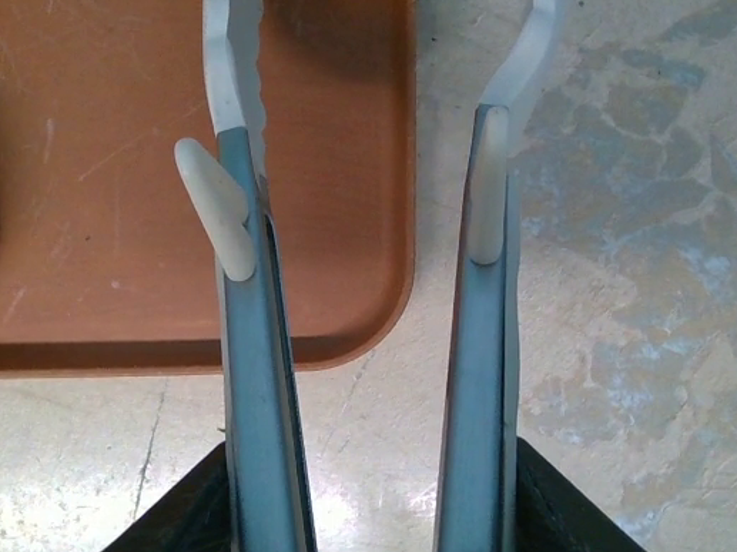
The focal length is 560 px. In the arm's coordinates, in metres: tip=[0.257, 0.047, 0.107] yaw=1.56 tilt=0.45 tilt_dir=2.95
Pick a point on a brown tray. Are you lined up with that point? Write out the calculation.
Brown tray: pixel (59, 66)
Going straight down, the gripper lands at: (349, 365)
Gap right in the picture ≈ -0.094 m
Gap up in the picture ≈ 0.100 m
Picture right, in the arm's axes = (cos(yaw), sin(yaw)) = (cos(1.56), sin(1.56)) = (0.011, 1.000)
Picture up, in the arm's axes = (-sin(yaw), cos(yaw)) = (-1.000, 0.011)
Move = gap right × picture right + gap up × picture up = -0.094 × (0.011, 1.000) + 0.100 × (-1.000, 0.011) = (-0.101, -0.093) m
Goal = tip + move = (0.257, 0.047) + (-0.101, -0.093) = (0.156, -0.046) m
Length of the move = √((-0.101)² + (-0.093)²) = 0.137 m
Lined up (within 0.02 m)? 0.137 ≥ 0.02, so no
